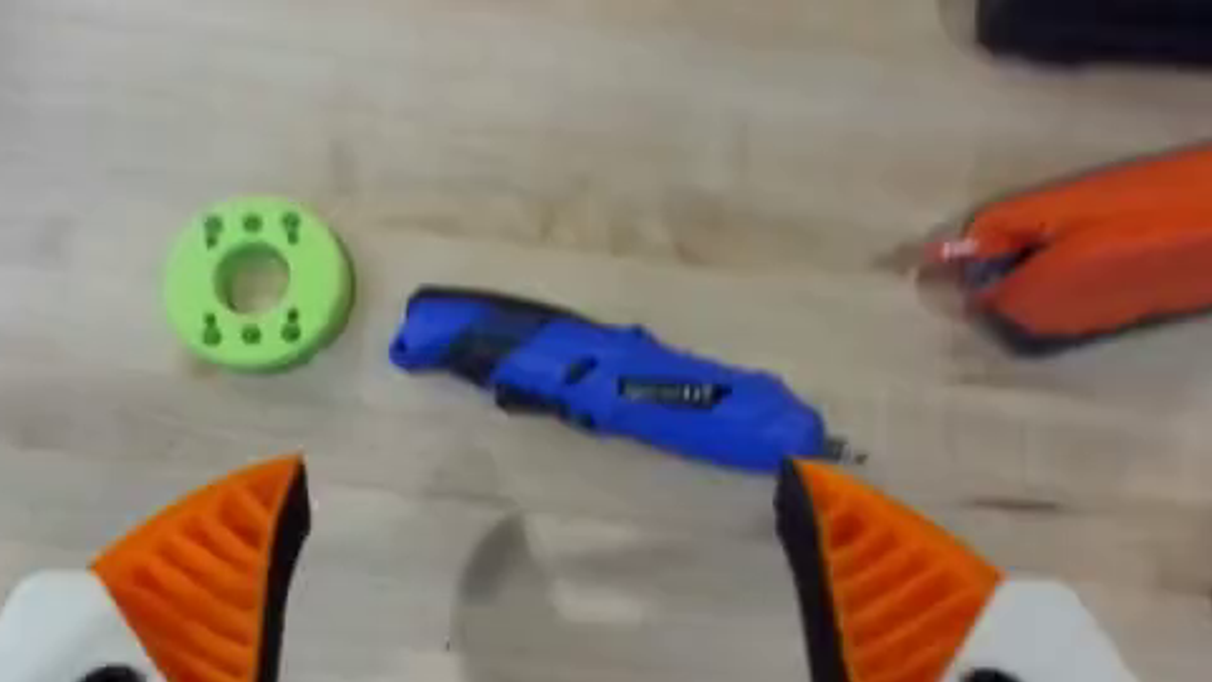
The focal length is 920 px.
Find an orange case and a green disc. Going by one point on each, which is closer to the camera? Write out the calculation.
Orange case: at (1195, 228), depth ≈ 37.7 cm
Green disc: at (258, 226), depth ≈ 46.2 cm
Compare the depths: 37.7 < 46.2
Closer: orange case
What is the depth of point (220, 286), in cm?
45.4
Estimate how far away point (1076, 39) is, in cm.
46.2
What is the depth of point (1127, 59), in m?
0.476
